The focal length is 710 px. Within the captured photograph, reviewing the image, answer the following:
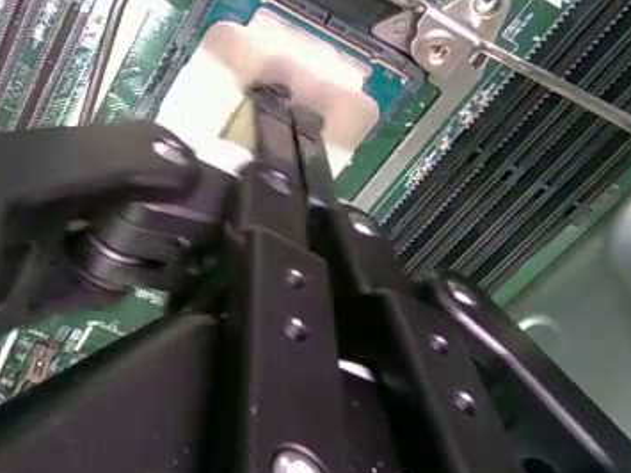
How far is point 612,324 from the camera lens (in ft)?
0.584

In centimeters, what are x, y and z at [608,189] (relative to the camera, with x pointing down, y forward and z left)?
(-1.2, 18.1, -7.0)

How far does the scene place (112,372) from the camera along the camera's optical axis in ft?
0.238

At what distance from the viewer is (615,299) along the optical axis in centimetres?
18.0

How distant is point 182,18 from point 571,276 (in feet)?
0.390

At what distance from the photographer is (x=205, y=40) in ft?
0.464

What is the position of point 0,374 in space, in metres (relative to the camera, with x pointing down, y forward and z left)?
(0.043, 0.212, 0.098)

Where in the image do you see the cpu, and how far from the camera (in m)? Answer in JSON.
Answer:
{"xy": [224, 56], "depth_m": 0.144}

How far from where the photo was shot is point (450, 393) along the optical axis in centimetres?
8.9

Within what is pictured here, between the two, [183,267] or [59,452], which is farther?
[183,267]

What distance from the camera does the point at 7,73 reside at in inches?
5.78

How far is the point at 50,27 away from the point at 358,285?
0.287ft

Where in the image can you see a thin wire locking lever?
[599,107]

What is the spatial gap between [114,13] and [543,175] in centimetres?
10.7

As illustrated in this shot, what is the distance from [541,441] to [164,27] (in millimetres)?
104

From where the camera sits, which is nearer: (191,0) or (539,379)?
(539,379)

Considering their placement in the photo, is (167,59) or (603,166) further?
(603,166)

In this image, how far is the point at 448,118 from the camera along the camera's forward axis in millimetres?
166

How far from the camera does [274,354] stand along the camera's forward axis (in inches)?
3.09
